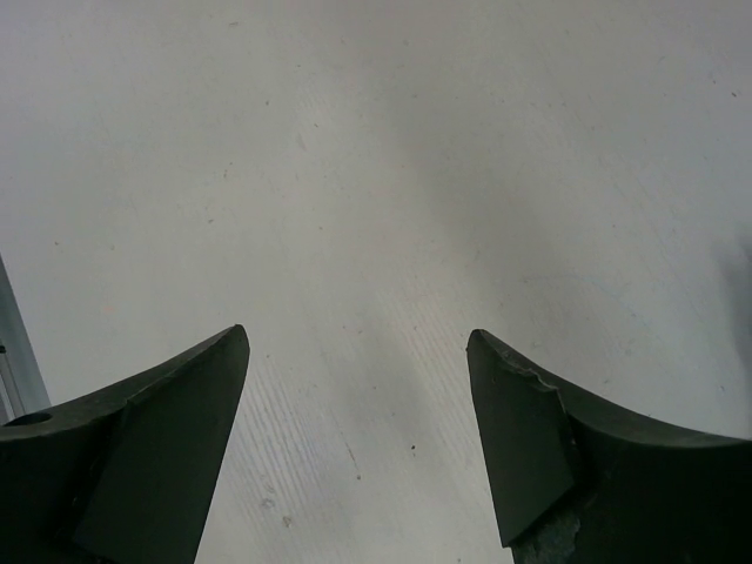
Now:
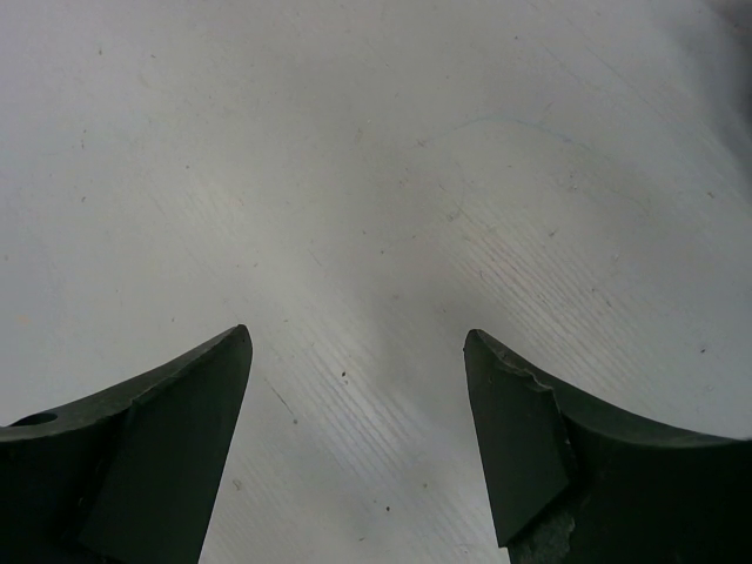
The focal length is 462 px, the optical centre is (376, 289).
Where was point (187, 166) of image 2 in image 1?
[321, 228]
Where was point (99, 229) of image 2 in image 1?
[218, 253]
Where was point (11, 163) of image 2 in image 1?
[147, 165]
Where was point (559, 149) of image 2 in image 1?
[627, 320]
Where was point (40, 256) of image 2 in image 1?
[149, 258]
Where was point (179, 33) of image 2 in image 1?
[345, 116]
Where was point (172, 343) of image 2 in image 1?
[261, 377]
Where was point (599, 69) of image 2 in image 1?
[667, 272]
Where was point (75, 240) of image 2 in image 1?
[191, 255]
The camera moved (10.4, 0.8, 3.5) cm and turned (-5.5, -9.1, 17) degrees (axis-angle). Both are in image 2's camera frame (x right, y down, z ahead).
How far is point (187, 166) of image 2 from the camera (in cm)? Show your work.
In image 1: (321, 228)
Lens distortion: small
With the camera's turn undone = (321, 228) rotated by (5.5, 9.1, -17) degrees = (371, 192)
Parallax in x = 371 - 187 = 184 px
Pixels from centre = 371 - 376 = -5 px
Depth = (focal length · move right - pixels from centre · move ahead) / parallax = (462 · 10.4 - (-5) · 3.5) / 184 = (4804.8 - (-17.5)) / 184 = 4822.3 / 184 = 26.2 cm
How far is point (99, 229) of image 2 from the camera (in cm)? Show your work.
In image 1: (218, 253)
Lens distortion: small
With the camera's turn undone = (218, 253) rotated by (5.5, 9.1, -17) degrees = (285, 247)
Parallax in x = 285 - 99 = 186 px
Pixels from centre = 285 - 376 = -91 px
Depth = (focal length · move right - pixels from centre · move ahead) / parallax = (462 · 10.4 - (-91) · 3.5) / 186 = (4804.8 - (-318.5)) / 186 = 5123.3 / 186 = 27.5 cm
